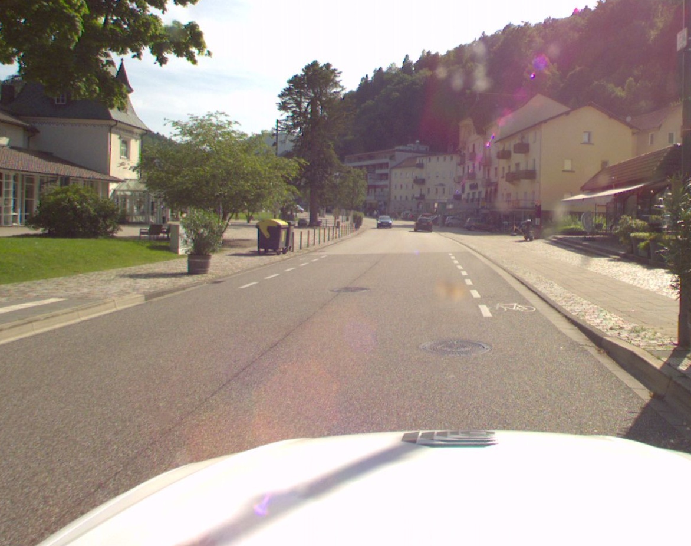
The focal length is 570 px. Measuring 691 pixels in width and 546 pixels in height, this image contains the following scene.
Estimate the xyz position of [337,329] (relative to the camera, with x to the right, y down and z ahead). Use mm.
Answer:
(-42, 749, 8113)

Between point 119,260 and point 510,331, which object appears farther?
point 119,260

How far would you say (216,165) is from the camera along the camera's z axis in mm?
28380

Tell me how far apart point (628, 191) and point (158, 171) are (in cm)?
2305

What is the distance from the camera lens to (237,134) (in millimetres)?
29543

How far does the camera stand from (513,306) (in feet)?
30.9

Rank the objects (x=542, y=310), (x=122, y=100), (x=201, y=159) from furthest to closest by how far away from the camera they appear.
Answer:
1. (x=201, y=159)
2. (x=122, y=100)
3. (x=542, y=310)

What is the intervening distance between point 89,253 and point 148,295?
24.1 ft

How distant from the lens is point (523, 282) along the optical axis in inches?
498

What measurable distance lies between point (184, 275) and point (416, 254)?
34.7 feet

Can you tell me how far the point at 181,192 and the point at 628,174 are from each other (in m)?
21.7

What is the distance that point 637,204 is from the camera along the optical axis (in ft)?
107

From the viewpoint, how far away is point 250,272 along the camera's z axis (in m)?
17.2

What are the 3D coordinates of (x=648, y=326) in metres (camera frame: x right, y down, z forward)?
(4.02, 0.72, 7.12)

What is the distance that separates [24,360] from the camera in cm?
708

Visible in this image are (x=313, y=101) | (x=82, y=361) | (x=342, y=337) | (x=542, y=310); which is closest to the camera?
(x=82, y=361)

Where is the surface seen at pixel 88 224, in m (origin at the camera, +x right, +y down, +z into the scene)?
(-9.13, -1.86, 22.76)

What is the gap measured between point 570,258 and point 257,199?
612 inches

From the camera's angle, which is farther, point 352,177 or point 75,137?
point 352,177

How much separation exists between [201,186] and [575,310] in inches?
782

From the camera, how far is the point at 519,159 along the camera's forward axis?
68.4 m

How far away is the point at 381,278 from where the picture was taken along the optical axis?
47.3 ft
